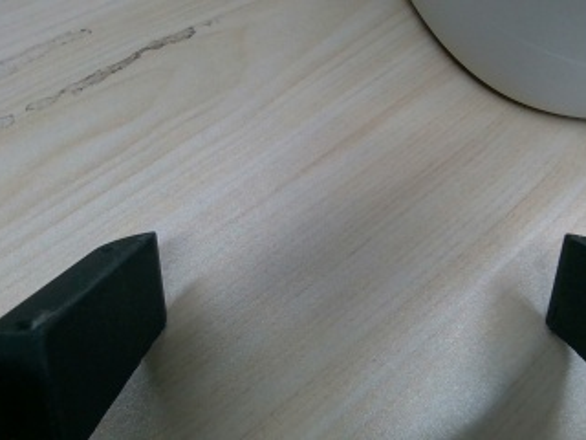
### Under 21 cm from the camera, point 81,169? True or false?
true

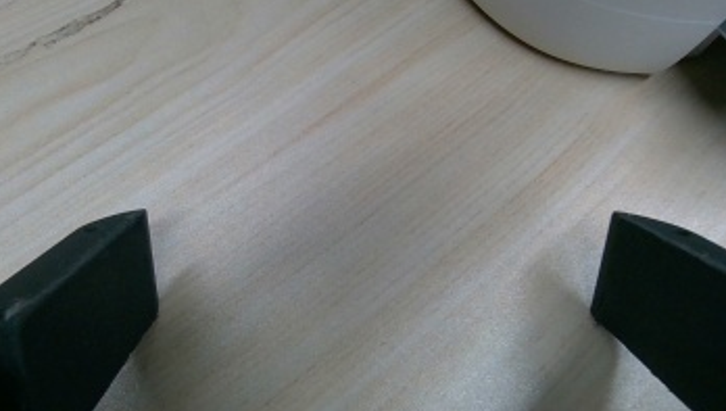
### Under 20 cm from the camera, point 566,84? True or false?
true

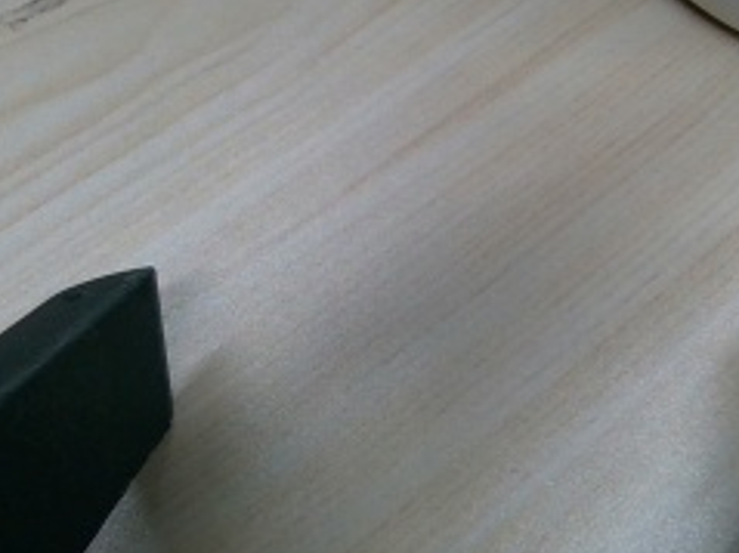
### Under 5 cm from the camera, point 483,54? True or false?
false

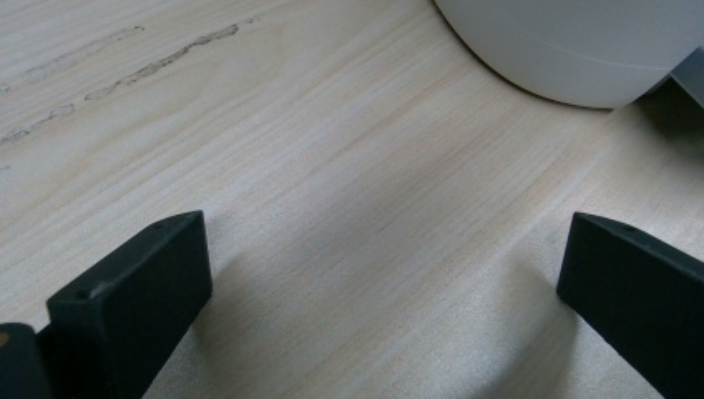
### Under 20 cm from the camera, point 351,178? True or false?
true

